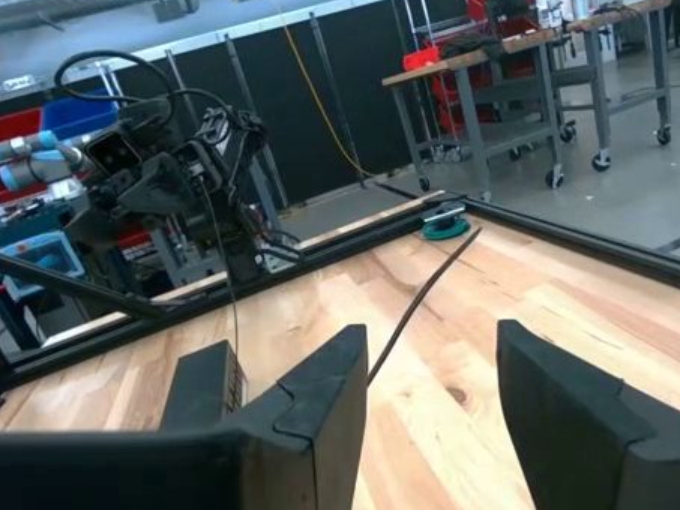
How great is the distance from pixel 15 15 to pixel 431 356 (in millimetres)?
4917

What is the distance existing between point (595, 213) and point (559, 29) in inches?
37.61

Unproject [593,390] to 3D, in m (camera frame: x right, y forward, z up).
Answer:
(0.038, 0.069, -0.020)

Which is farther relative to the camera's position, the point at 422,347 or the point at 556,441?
the point at 422,347

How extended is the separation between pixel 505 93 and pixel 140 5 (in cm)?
310.0

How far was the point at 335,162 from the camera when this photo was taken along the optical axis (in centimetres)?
401.6

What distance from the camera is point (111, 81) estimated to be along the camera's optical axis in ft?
11.091

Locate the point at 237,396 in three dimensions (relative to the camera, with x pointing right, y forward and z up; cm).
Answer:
(-9.4, 46.6, -13.3)

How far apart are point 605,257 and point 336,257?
1.341 feet

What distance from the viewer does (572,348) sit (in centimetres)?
37.1

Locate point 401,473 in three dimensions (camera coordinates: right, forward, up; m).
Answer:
(0.041, 0.317, -0.144)

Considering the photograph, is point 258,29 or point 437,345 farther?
point 258,29

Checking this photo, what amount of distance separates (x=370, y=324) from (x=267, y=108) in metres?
3.611

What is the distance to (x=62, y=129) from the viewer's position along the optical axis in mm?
2843

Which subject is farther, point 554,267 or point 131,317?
point 131,317

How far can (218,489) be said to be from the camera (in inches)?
1.47

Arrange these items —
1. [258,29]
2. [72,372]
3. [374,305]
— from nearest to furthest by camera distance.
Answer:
[374,305] → [72,372] → [258,29]

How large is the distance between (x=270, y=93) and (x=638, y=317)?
3805 mm

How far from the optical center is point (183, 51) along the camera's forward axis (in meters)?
3.744

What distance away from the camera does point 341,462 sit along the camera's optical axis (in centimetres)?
7.5

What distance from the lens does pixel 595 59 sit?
2699 millimetres

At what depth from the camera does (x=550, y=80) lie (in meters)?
2.786

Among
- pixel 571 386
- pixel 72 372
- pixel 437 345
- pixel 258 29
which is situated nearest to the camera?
pixel 571 386
